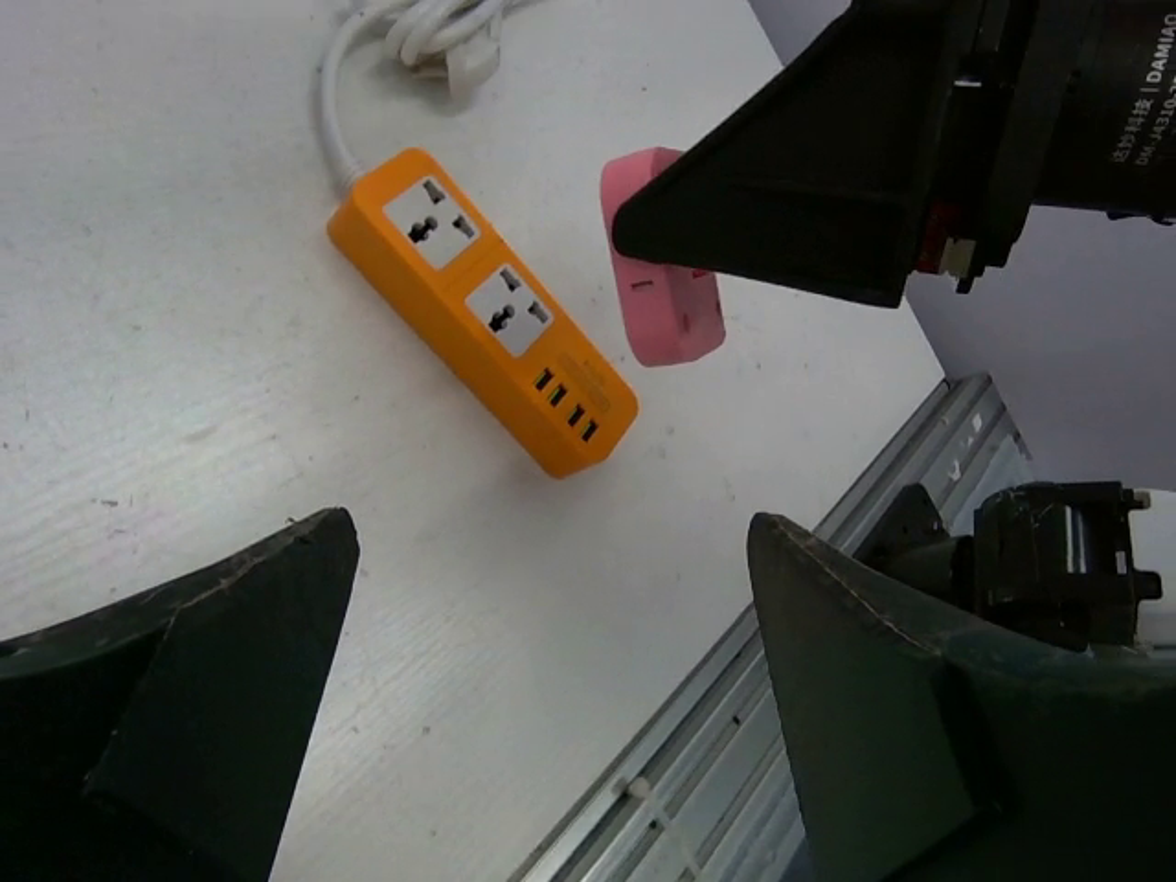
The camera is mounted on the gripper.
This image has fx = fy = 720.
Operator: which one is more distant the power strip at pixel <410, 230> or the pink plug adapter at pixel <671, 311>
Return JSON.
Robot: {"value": "power strip"}
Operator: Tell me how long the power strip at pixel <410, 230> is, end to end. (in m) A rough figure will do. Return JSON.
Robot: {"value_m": 0.16}
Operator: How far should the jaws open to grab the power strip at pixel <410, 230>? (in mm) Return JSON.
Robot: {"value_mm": 56}
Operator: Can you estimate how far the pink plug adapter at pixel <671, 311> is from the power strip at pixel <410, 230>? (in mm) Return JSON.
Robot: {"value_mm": 139}
